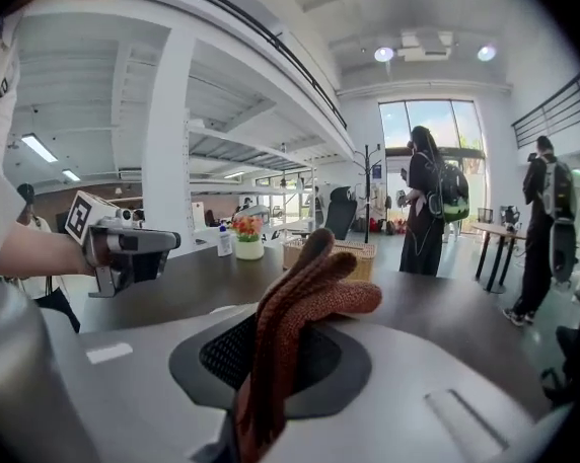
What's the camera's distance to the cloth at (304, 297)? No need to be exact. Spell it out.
eight centimetres
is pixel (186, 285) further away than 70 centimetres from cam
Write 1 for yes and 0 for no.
0
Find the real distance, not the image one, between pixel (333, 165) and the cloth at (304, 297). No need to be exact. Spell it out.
five hundred eighty-five centimetres
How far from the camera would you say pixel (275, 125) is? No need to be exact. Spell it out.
two hundred eighty-three centimetres
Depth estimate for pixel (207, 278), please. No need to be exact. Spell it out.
forty-seven centimetres
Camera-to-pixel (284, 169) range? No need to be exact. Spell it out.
two hundred sixty-four centimetres
